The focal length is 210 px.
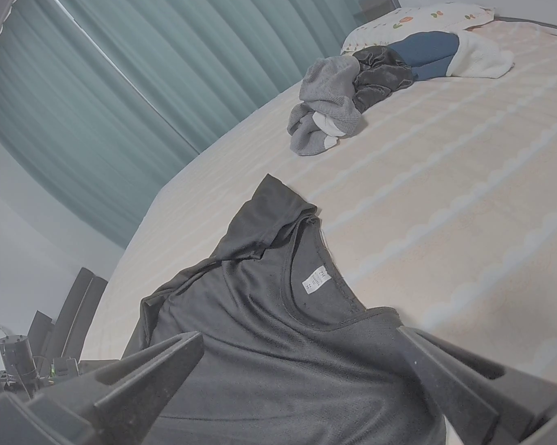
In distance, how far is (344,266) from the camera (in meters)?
0.215

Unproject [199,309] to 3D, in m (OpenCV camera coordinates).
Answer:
(-0.125, 0.135, 0.306)

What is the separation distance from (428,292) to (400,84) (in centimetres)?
45.0

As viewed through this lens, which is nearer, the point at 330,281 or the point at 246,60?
the point at 330,281

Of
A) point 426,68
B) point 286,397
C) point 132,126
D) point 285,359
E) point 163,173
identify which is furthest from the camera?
point 163,173

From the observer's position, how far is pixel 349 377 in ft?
0.456

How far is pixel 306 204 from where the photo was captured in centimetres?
28.6

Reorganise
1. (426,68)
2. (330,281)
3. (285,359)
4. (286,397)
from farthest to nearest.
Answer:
(426,68), (330,281), (285,359), (286,397)

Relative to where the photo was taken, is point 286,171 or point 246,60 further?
point 246,60

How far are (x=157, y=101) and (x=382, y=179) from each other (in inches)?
66.80

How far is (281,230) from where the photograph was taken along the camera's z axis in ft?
0.900

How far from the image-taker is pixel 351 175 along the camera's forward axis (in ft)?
0.973

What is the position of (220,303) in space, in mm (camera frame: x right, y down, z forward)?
(-84, 115, 287)

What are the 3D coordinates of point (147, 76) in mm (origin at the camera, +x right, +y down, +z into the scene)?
(-940, -1033, 1184)

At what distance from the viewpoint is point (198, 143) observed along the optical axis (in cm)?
157.1

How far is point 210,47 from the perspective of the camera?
3.695ft

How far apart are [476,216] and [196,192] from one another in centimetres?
76.0

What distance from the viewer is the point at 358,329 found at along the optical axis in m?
0.153

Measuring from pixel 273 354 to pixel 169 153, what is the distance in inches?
70.59

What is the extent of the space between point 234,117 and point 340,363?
1.634m

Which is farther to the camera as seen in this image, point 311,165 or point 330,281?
point 311,165

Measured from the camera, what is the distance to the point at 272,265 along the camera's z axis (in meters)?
0.275

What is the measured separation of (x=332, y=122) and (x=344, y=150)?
7.2cm
